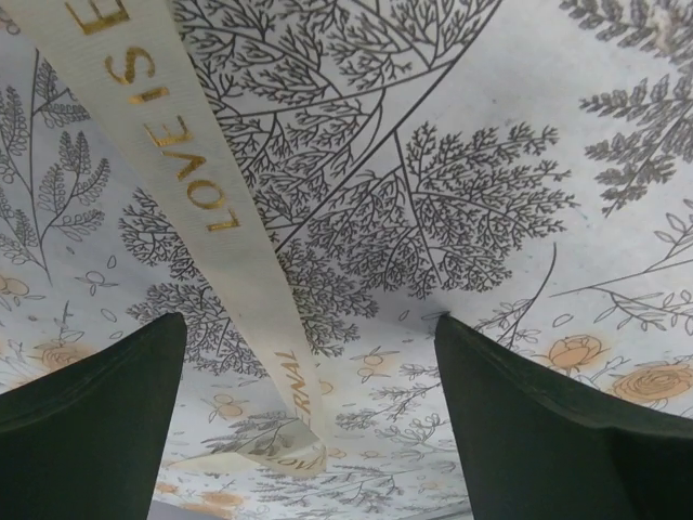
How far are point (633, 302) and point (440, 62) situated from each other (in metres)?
0.097

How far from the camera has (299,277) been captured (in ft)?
0.449

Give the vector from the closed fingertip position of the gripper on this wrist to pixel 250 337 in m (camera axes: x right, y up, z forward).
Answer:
(-0.023, -0.007, 0.012)

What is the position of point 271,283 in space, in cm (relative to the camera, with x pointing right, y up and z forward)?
(-2.3, -0.7, 13.9)

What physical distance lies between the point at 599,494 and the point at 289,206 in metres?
0.085

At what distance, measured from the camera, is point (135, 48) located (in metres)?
0.089

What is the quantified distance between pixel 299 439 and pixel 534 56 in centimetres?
19.3

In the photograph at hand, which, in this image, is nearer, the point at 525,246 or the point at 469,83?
the point at 469,83

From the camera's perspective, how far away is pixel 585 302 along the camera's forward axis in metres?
0.140

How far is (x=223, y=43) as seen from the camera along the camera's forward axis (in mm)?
88

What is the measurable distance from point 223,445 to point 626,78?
0.226 m

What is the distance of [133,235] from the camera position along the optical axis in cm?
12.7

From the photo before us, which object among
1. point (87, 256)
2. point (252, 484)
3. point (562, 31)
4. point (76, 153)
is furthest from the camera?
point (252, 484)

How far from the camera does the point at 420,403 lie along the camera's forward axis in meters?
0.191

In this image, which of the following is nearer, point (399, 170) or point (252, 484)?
point (399, 170)

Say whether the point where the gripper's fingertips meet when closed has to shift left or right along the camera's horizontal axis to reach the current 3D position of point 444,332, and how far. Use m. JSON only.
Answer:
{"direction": "right", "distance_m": 0.041}

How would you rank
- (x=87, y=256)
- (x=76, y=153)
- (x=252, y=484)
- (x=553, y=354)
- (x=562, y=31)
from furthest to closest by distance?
(x=252, y=484)
(x=553, y=354)
(x=87, y=256)
(x=76, y=153)
(x=562, y=31)

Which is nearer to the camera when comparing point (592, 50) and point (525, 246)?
point (592, 50)

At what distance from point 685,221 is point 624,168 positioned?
0.085 feet

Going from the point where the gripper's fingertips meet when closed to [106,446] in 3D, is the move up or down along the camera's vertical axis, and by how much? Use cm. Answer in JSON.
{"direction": "down", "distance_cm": 1.7}

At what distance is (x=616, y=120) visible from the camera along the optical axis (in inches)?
3.87

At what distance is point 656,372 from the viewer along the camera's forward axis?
0.548ft

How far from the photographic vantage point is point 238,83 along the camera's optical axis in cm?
9.4

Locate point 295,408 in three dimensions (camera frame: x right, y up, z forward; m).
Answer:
(-0.022, -0.064, 0.198)

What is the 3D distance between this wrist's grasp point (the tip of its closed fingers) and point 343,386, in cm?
4.6

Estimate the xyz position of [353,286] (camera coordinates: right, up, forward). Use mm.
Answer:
(2, -8, 139)

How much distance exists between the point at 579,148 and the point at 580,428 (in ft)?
0.199
